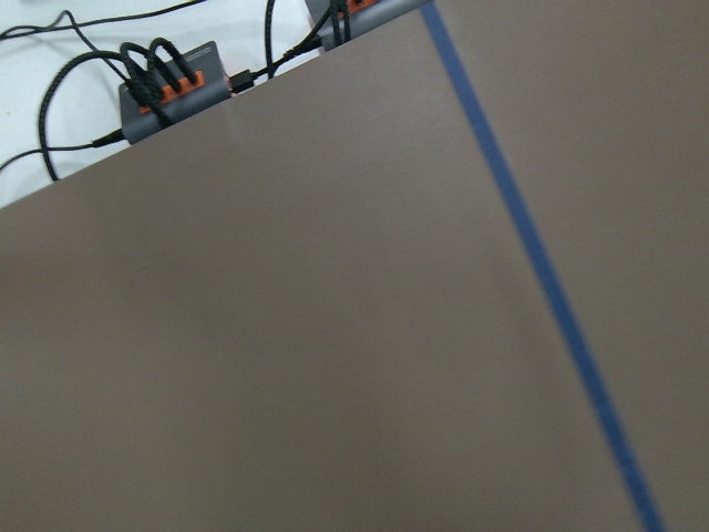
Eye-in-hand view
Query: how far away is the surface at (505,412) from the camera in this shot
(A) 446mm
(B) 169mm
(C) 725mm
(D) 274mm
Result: (D) 274mm
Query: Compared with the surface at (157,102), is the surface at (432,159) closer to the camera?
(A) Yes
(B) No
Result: (A) Yes
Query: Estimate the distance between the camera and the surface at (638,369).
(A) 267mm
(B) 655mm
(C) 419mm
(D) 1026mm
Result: (A) 267mm
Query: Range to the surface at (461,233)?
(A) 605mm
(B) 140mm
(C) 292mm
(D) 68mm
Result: (C) 292mm
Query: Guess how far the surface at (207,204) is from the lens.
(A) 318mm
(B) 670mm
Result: (A) 318mm
